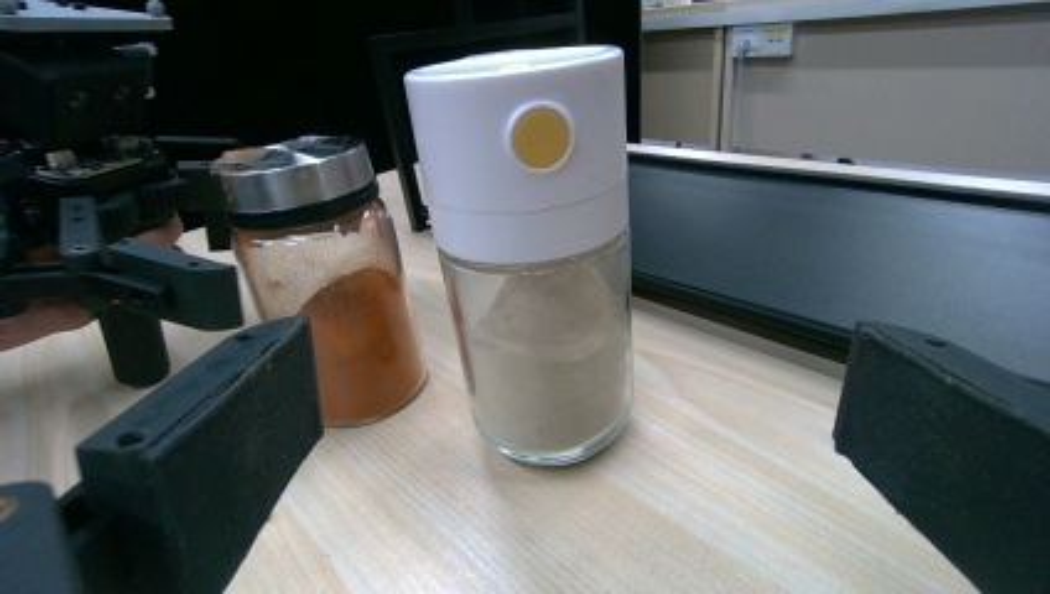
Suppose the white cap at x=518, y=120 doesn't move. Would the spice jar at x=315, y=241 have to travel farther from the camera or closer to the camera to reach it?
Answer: closer
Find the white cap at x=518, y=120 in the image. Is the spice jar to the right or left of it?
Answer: left
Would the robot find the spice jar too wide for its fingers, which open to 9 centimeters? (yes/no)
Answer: No.
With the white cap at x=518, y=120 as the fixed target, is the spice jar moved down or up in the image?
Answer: up
